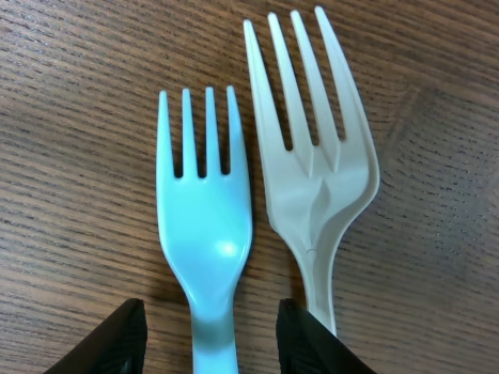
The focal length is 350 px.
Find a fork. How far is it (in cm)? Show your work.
Position in the image: (320, 176)
Edge pixels: (264, 178), (377, 163)
Size in the image = √((377 - 264)² + (178 - 163)²) = 114 px
Physical size ≈ 2.9 cm
Distance = focal length × physical size / size in the image = 350 × 2.9 / 114 = 8.9 cm
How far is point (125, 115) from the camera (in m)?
0.090
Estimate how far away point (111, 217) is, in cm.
9.9
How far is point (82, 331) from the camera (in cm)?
10.9
